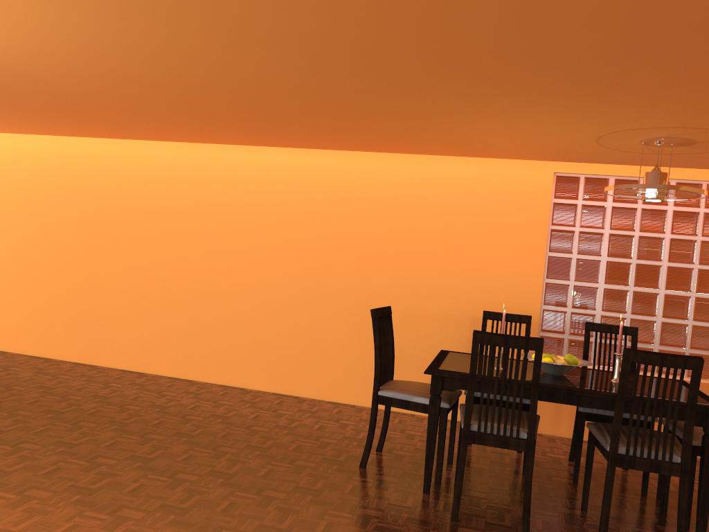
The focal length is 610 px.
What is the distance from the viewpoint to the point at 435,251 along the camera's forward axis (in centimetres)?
420

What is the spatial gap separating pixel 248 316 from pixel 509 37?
3.22 m

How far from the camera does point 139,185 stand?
4749 millimetres

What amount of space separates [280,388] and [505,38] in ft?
10.8

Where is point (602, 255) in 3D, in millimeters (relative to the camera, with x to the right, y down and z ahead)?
(1595, -65, 3956)

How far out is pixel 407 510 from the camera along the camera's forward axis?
262cm

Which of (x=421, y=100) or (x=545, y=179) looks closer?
(x=421, y=100)

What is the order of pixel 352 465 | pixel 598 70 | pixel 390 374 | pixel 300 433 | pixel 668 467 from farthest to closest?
pixel 300 433, pixel 390 374, pixel 352 465, pixel 668 467, pixel 598 70

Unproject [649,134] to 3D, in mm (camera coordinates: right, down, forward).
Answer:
(1311, -584, 2732)

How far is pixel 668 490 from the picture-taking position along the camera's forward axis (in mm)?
2700

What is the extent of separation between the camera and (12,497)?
2397mm

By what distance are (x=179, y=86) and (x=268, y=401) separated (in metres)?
2.33

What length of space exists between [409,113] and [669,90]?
1.06m

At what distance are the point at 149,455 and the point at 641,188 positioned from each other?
2.60 meters

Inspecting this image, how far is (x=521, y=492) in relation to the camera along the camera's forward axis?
9.68 ft

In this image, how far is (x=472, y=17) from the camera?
1614 millimetres

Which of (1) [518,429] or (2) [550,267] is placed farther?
(2) [550,267]

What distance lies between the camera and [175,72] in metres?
2.42

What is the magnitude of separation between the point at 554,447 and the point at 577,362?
1042mm

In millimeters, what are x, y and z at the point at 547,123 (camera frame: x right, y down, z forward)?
(848, -626, 2700)

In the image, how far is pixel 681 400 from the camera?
2610 mm

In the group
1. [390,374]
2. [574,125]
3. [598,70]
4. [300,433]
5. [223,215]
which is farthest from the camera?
[223,215]
